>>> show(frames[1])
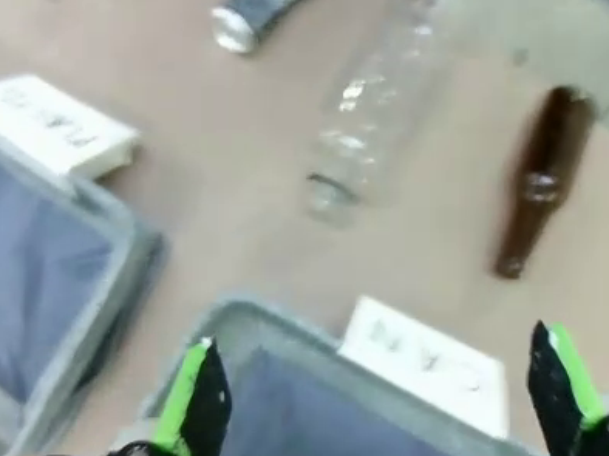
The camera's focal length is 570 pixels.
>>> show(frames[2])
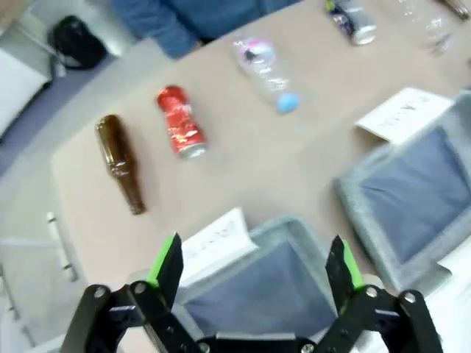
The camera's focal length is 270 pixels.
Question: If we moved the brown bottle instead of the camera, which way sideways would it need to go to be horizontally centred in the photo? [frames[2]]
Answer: Right.

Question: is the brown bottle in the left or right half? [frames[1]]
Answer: Right.

